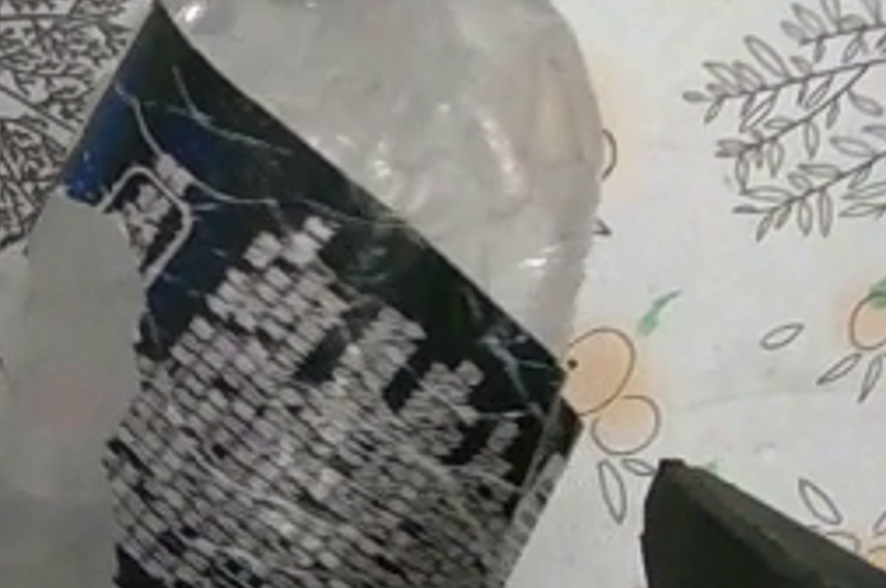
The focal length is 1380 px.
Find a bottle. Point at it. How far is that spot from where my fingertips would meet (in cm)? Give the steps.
Where the fingertips would meet: at (268, 494), depth ≈ 14.9 cm
Bottle: at (288, 428), depth ≈ 11.8 cm
Ahead = object depth - fingertip depth = 11.8 - 14.9 = -3.1 cm
Right of the fingertips ≈ 0.2 cm
Down from the fingertips ≈ -0.9 cm
Distance = √(ahead² + right² + down²) = √((-3.1)² + 0.2² + (-0.9)²) = 3.2 cm
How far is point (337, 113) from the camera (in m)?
0.116
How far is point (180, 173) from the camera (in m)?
0.122
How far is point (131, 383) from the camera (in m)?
0.124
